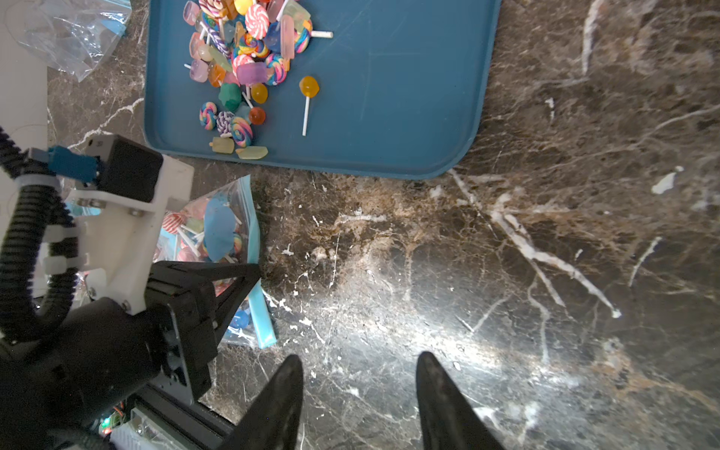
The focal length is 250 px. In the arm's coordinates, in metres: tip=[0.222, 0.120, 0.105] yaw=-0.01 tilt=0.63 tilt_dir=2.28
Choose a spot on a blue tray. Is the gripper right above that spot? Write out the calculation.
Blue tray: at (401, 68)
Spot straight below the gripper: (417, 298)
Offset right in the image ≈ -0.011 m
Offset up in the image ≈ 0.155 m
Image right, in the arm's axes = (cos(yaw), sin(yaw)) = (cos(-0.01), sin(-0.01)) = (1.000, -0.010)
Image up, in the arm's axes = (-sin(yaw), cos(yaw)) = (0.010, 1.000)
Move = offset right × image right + offset up × image up = -0.011 × (1.000, -0.010) + 0.155 × (0.010, 1.000) = (-0.009, 0.155) m
Target = tip + move = (0.222, 0.120) + (-0.009, 0.155) = (0.213, 0.275) m
Length of the move = √((-0.009)² + 0.155²) = 0.155 m
Lined up (within 0.02 m)? 0.155 ≥ 0.02, so no
